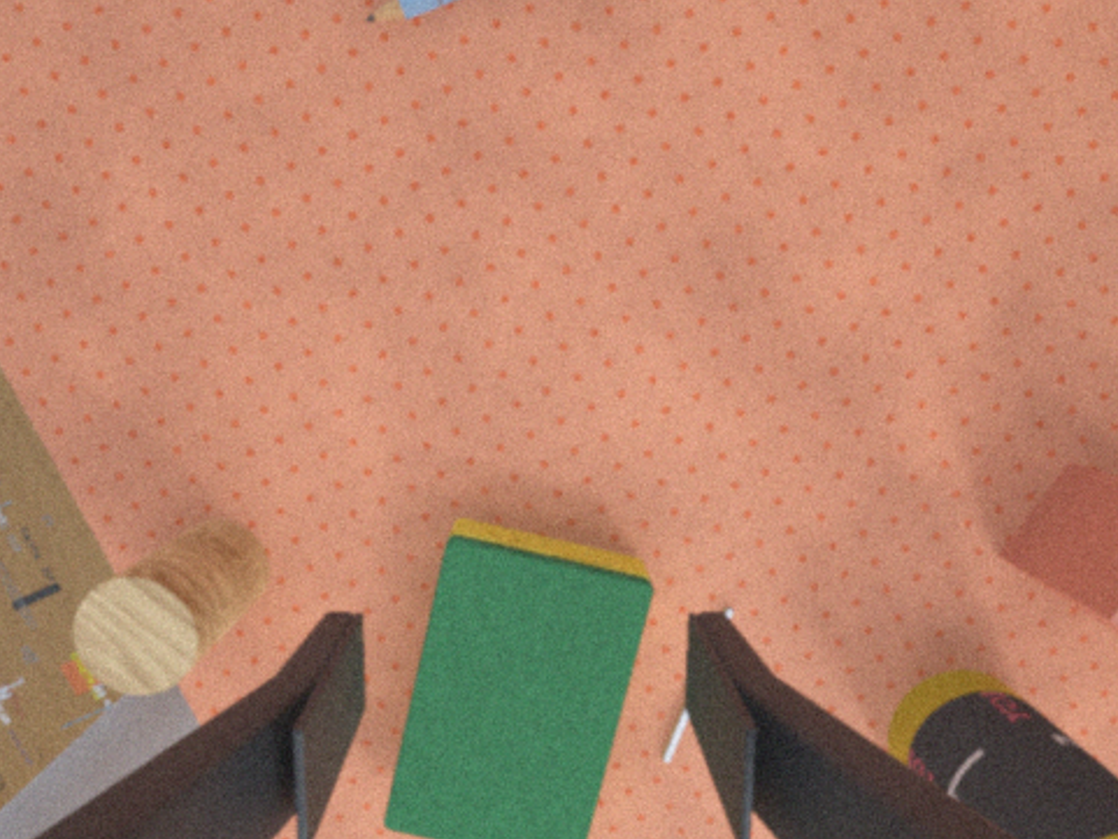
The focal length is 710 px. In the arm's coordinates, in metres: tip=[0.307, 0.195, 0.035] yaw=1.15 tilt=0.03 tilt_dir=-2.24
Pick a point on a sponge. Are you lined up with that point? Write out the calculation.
Sponge: at (517, 689)
Going straight down, the gripper lands at: (536, 485)
Offset right in the picture: about -0.006 m
Offset up in the picture: about -0.066 m
Picture right, in the arm's axes = (cos(yaw), sin(yaw)) = (cos(1.15), sin(1.15)) = (0.408, 0.913)
Picture up, in the arm's axes = (-sin(yaw), cos(yaw)) = (-0.913, 0.408)
Move = offset right * picture right + offset up * picture up = -0.006 * (0.408, 0.913) + (-0.066) * (-0.913, 0.408) = (0.058, -0.032) m
New position = tip + move = (0.307, 0.195) + (0.058, -0.032) = (0.365, 0.163) m
Length of the move = sqrt(0.058^2 + (-0.032)^2) = 0.066 m
Lined up (within 0.02 m)? 0.066 >= 0.02, so no
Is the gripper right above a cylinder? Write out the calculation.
Cylinder: at (170, 607)
Going straight down, the gripper lands at: (536, 485)
Offset right in the picture: about -0.108 m
Offset up in the picture: about -0.024 m
Picture right, in the arm's axes = (cos(yaw), sin(yaw)) = (cos(1.15), sin(1.15)) = (0.408, 0.913)
Picture up, in the arm's axes = (-sin(yaw), cos(yaw)) = (-0.913, 0.408)
Move = offset right * picture right + offset up * picture up = -0.108 * (0.408, 0.913) + (-0.024) * (-0.913, 0.408) = (-0.022, -0.108) m
New position = tip + move = (0.307, 0.195) + (-0.022, -0.108) = (0.285, 0.087) m
Length of the move = sqrt((-0.022)^2 + (-0.108)^2) = 0.110 m
Lined up (within 0.02 m)? 0.110 >= 0.02, so no
